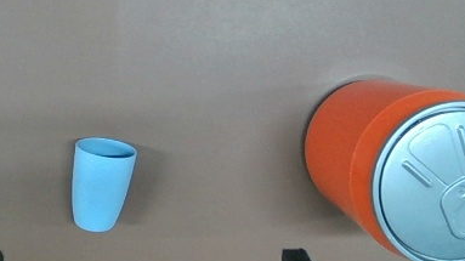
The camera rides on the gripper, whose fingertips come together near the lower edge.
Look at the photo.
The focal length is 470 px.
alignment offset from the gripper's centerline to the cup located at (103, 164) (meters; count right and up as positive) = [-0.07, -0.08]
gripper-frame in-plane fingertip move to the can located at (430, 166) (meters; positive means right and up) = [0.25, -0.05]
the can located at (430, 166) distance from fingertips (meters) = 0.38
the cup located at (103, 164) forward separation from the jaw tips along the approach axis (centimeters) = 41
